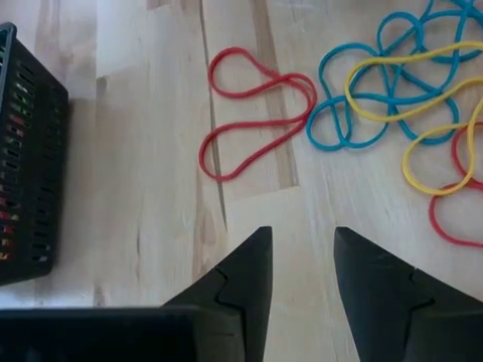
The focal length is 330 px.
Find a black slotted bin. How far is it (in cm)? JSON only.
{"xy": [22, 190], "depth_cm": 18.0}
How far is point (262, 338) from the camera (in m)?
0.081
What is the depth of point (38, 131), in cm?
19.7
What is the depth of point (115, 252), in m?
0.192
